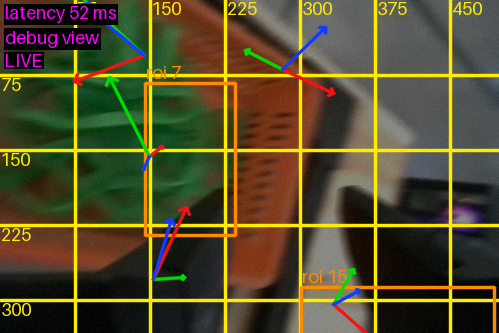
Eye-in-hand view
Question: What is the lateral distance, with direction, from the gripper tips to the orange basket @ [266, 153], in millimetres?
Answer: 4 mm to the left

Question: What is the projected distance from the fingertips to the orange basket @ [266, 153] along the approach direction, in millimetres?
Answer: approximately 84 mm

